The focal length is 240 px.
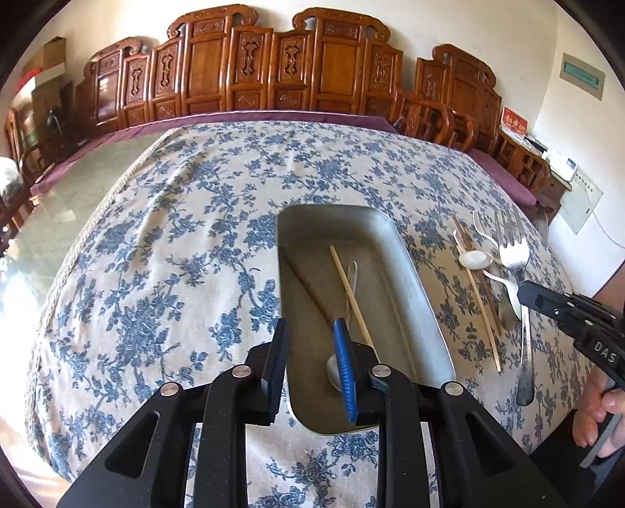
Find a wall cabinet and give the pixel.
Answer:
[527,168]

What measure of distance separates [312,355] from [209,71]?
4.622ft

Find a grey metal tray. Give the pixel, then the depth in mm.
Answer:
(414,274), 203 mm

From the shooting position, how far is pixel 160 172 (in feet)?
1.211

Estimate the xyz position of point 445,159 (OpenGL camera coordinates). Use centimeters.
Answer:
(38.5, 30.9, -57.0)

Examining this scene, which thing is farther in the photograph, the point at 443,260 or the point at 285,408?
the point at 443,260

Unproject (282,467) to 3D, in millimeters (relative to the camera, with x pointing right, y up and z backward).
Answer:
(-23, -154, -134)

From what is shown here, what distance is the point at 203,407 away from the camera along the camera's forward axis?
0.066m

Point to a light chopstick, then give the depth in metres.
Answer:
(350, 293), 0.241 metres

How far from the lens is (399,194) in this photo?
15.11 inches

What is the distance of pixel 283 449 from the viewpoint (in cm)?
14.5

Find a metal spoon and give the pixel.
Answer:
(335,373)

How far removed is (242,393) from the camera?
7.1 cm

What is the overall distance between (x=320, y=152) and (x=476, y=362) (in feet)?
1.498

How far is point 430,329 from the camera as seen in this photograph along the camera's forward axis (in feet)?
0.584

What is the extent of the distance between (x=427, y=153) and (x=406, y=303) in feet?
1.789

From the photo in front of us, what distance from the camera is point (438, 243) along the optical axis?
1.039 feet

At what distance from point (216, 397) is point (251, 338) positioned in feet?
0.472

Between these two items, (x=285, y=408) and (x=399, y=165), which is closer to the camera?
(x=285, y=408)

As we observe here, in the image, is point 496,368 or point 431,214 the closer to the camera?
point 496,368

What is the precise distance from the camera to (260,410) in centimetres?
6.6

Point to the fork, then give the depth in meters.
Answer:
(514,254), 0.141 meters

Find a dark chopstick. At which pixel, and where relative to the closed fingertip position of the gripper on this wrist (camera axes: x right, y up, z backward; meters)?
[309,291], offset (-0.003, 0.009, -0.110)
